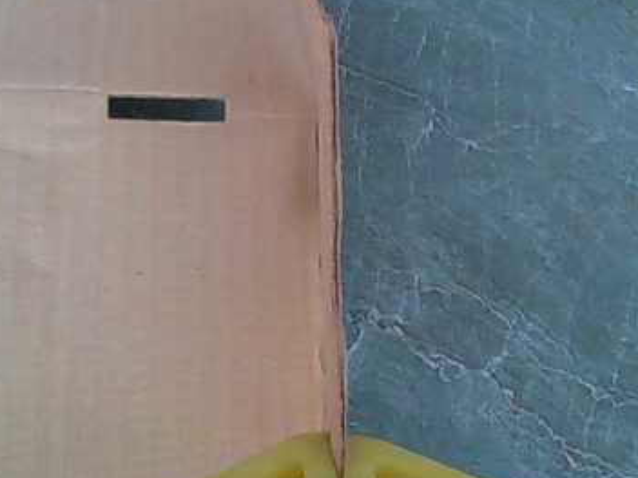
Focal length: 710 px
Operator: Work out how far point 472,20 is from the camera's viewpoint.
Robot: The distance between the lens and point 472,20 is 0.210 m.
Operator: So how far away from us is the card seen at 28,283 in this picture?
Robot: The range from the camera to the card seen at 28,283 is 0.133 m.
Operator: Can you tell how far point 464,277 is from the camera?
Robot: The distance between the lens and point 464,277 is 0.178 m.
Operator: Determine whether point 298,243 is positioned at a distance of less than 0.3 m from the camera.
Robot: Yes.
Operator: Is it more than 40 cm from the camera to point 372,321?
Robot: No.
